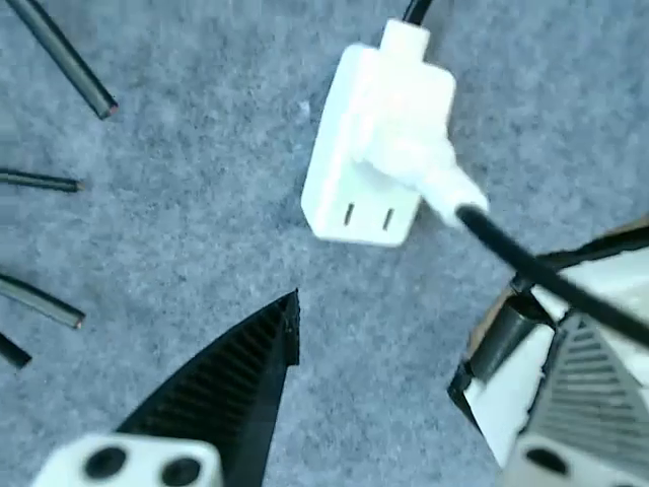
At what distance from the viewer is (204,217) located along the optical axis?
5.62 inches

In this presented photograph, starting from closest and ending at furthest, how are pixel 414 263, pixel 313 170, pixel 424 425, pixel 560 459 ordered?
pixel 560 459
pixel 313 170
pixel 414 263
pixel 424 425

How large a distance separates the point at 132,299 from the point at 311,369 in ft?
0.235

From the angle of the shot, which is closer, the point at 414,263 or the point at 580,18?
the point at 580,18

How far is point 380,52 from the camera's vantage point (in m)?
0.115

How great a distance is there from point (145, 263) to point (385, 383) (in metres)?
0.106

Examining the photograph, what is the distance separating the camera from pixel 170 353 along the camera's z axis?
165mm

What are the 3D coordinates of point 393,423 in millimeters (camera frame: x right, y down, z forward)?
(31, 79, 201)

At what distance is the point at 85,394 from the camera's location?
168mm

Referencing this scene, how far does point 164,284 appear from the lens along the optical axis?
0.152 metres

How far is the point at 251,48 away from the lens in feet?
0.403

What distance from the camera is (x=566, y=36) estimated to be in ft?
0.443

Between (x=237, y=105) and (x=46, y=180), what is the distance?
57 mm

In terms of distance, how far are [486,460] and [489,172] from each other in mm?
150

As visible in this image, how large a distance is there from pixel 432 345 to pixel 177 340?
0.321 feet

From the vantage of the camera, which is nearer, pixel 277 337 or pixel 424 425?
pixel 277 337

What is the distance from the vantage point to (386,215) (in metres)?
0.133

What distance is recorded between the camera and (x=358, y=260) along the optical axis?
0.523 ft

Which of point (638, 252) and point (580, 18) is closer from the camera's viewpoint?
point (580, 18)

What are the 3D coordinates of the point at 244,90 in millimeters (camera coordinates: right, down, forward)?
(-22, -42, 128)

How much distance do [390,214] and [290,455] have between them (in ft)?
0.412

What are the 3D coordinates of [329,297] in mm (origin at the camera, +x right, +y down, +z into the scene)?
(2, 20, 165)

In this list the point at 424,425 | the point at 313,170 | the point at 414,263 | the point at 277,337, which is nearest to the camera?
the point at 277,337
